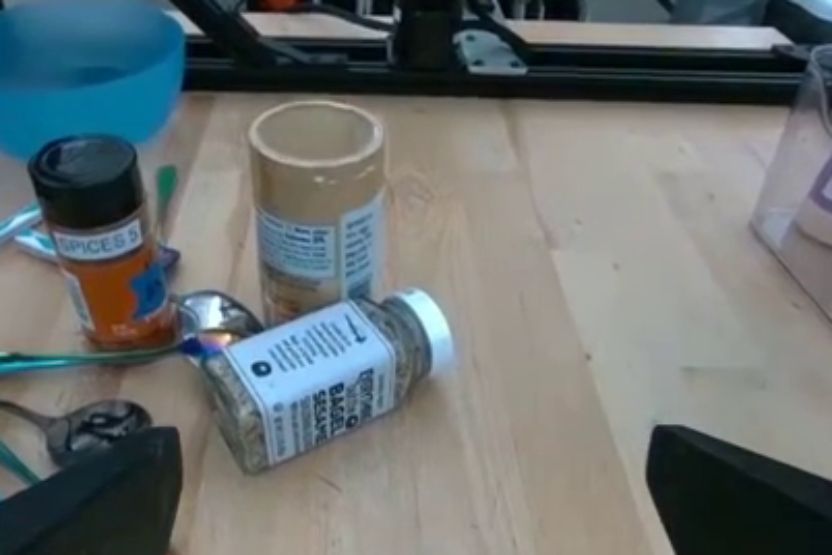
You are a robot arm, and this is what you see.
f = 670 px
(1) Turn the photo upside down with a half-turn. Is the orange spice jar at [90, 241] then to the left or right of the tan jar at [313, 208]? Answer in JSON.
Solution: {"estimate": "right"}
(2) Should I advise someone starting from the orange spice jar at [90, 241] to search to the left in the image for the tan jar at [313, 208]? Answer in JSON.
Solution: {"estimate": "no"}
